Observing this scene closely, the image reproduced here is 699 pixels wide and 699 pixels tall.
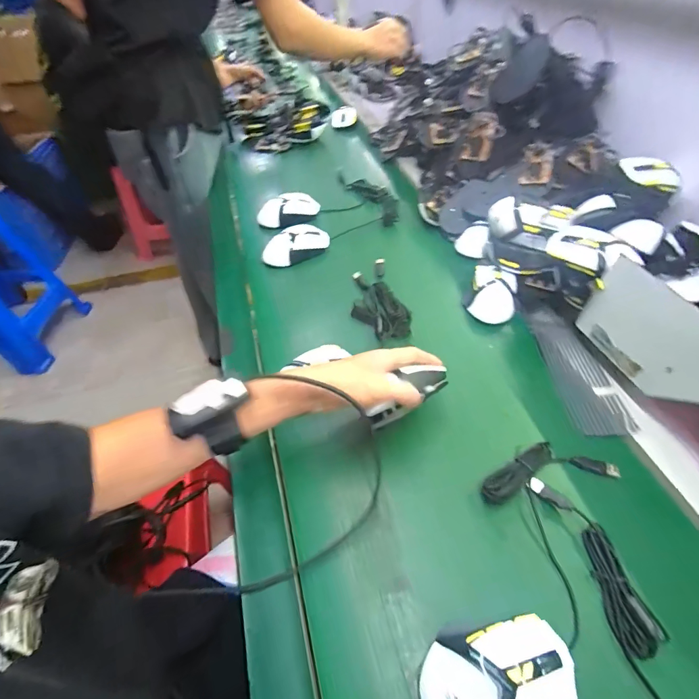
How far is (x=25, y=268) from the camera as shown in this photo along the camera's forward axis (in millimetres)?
2056

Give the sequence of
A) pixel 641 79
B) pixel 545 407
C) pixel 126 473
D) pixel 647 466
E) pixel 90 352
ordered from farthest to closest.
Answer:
1. pixel 90 352
2. pixel 641 79
3. pixel 545 407
4. pixel 647 466
5. pixel 126 473

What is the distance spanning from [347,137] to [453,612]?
1.135m

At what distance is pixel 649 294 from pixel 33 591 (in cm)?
65.0

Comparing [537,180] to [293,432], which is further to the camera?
[537,180]

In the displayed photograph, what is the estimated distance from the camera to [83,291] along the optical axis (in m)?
2.003

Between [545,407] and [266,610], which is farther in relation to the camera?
[545,407]

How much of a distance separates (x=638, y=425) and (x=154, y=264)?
2331 millimetres

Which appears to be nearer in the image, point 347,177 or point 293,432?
point 293,432

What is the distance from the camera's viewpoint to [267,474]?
43.9 centimetres

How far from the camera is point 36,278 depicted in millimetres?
2089

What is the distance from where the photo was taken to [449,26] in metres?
1.170

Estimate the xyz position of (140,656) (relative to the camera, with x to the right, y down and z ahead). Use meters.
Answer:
(-0.227, 0.333, 0.419)

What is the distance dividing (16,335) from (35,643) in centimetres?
198.8

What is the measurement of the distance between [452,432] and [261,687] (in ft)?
1.206

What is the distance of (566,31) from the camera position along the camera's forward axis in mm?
727

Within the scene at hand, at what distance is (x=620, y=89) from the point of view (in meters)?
0.711

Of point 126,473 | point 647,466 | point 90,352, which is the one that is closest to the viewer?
point 126,473

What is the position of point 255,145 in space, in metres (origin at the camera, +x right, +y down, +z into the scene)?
(-0.259, -0.567, 1.069)

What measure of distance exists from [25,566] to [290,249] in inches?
21.72

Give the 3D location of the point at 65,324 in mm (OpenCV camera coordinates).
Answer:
(-1378, -123, 1875)

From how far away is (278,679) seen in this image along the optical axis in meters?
0.320

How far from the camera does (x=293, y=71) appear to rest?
1.649m
